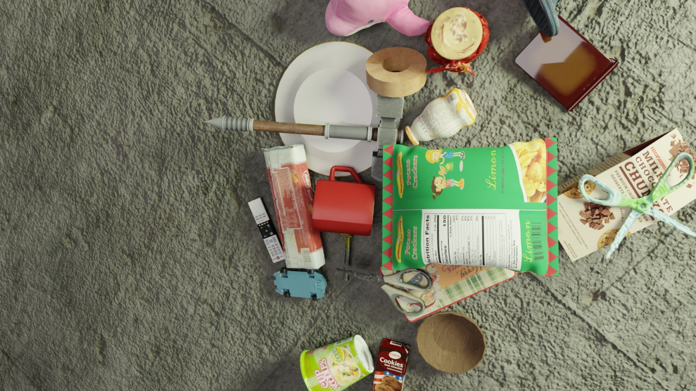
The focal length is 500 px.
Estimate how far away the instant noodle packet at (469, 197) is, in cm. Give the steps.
Endpoints: (382, 206), (557, 206)
Physical size ≈ 25.9 cm
Size in pixels = 557 − 382 = 175 px
Depth = focal length × physical size / size in pixels = 500 × 25.9 / 175 = 74.0 cm
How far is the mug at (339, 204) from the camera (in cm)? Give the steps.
Endpoints: (344, 166), (344, 233)
Physical size ≈ 11.3 cm
Size in pixels = 233 − 166 = 67 px
Depth = focal length × physical size / size in pixels = 500 × 11.3 / 67 = 84.3 cm
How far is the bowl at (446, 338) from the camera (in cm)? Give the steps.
Endpoints: (416, 342), (486, 342)
Physical size ≈ 11.9 cm
Size in pixels = 486 − 416 = 70 px
Depth = focal length × physical size / size in pixels = 500 × 11.9 / 70 = 85.0 cm
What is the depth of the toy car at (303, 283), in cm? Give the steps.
Endpoints: (274, 280), (326, 286)
Physical size ≈ 9.9 cm
Size in pixels = √((326 − 274)² + (286 − 280)²) = 52 px
Depth = focal length × physical size / size in pixels = 500 × 9.9 / 52 = 95.2 cm
